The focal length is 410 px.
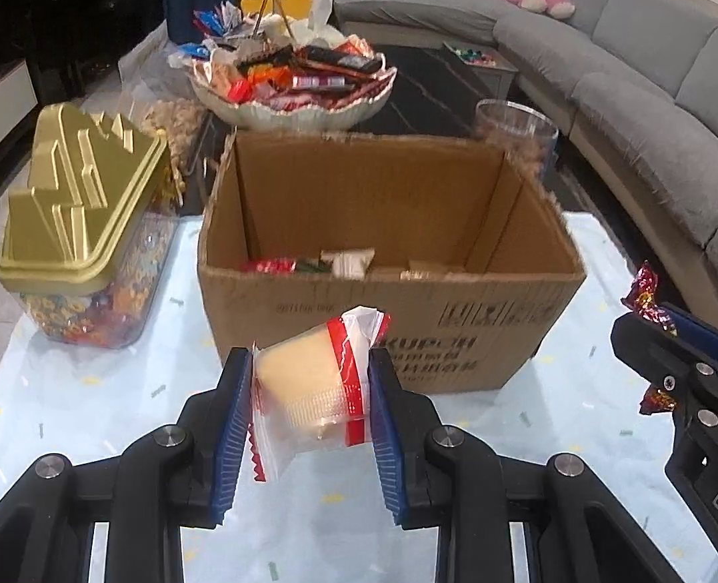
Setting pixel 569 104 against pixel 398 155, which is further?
pixel 569 104

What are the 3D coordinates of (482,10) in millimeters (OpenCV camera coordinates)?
(623, -1279, 1523)

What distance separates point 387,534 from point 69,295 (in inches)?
11.59

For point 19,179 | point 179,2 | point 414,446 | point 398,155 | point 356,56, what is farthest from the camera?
point 179,2

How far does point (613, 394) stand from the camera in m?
0.342

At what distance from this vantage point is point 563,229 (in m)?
0.254

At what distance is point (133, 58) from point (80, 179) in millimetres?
247

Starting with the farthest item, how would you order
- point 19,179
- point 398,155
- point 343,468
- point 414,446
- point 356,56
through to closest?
1. point 19,179
2. point 356,56
3. point 398,155
4. point 343,468
5. point 414,446

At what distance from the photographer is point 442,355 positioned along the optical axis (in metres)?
0.276

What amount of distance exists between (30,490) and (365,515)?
258 millimetres

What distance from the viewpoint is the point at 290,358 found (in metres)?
0.115

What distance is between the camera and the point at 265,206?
341 mm

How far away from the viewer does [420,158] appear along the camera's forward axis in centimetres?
31.7

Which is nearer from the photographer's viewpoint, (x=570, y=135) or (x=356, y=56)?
(x=356, y=56)

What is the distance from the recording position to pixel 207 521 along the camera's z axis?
6.3 cm

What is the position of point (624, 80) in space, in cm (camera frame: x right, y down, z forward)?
(94.5, -68.4, 105.6)

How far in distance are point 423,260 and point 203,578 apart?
0.343 m

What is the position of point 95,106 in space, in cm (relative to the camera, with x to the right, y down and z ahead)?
(-121.0, -85.0, 146.8)

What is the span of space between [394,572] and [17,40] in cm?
187.7

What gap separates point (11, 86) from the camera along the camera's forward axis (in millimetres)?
924

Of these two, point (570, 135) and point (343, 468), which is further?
point (570, 135)

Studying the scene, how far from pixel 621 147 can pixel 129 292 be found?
1.199 meters

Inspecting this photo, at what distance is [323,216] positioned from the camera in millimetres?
356
